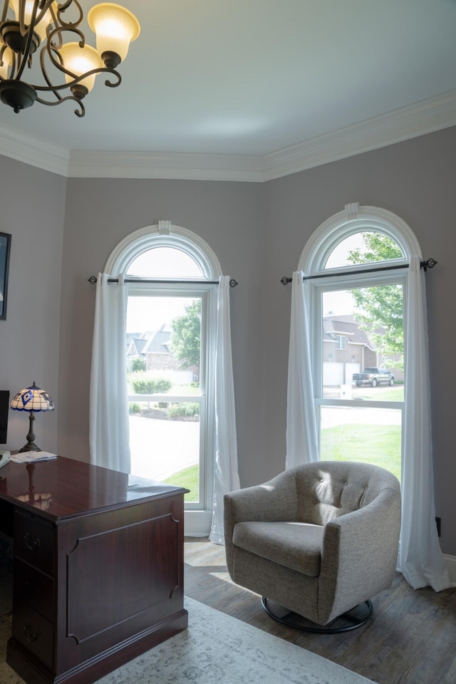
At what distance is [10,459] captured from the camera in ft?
10.3

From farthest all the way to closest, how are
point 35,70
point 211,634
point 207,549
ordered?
point 207,549 > point 35,70 > point 211,634

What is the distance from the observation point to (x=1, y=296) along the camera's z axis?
12.2 feet

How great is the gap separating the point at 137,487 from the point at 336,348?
197 centimetres

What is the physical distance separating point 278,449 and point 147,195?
2376 mm

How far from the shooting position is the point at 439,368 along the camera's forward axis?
3.23m

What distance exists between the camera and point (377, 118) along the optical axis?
349 cm

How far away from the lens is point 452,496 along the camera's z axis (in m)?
3.14

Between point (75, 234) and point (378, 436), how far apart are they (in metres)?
2.90

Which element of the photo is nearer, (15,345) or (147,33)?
(147,33)

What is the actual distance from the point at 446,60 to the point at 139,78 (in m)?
1.83

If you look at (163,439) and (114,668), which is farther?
(163,439)

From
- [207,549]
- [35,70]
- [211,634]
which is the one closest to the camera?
[211,634]

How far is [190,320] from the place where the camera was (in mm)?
4207

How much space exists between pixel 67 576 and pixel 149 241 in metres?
2.83

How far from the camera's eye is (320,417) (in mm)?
3863

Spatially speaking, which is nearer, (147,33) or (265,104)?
(147,33)

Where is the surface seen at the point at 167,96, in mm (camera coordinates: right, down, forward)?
(-404, -1626, 3279)

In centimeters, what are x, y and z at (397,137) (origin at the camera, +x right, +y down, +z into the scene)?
(120, -145, 350)

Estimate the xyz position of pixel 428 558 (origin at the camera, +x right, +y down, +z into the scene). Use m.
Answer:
(1.25, 1.35, 3.08)

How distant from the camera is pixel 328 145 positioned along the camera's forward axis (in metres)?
3.80

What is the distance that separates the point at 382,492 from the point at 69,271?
2948 mm

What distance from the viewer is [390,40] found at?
106 inches
